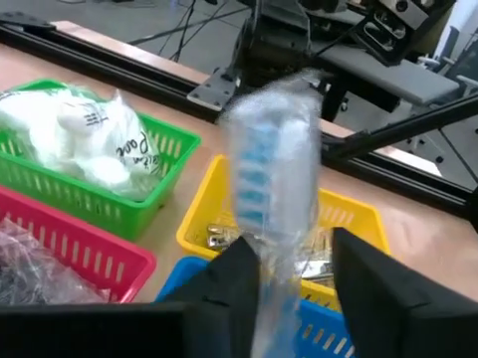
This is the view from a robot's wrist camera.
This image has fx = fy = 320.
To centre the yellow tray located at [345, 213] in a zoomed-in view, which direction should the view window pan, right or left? right
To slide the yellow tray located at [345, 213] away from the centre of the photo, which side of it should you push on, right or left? left
